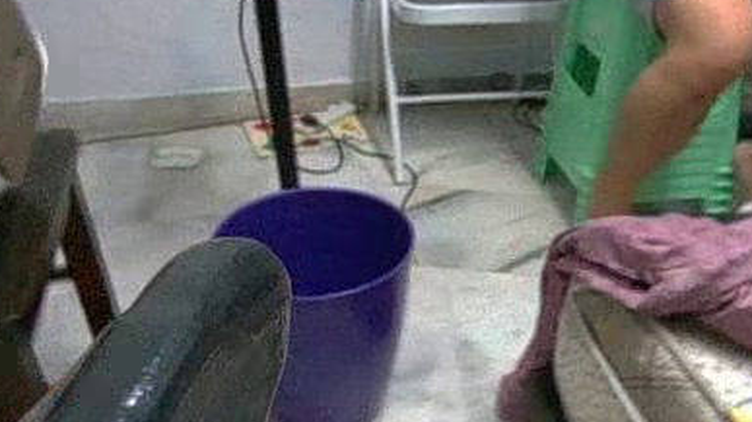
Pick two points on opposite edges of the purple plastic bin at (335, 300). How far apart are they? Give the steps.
Real size: about 33.3 cm
Edge pixels: (301, 190), (372, 418)
Size in the image = sqrt((372 - 301)^2 + (418 - 190)^2) = 239 px
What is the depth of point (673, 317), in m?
0.731
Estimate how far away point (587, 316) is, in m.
0.806
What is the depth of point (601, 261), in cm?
78.5
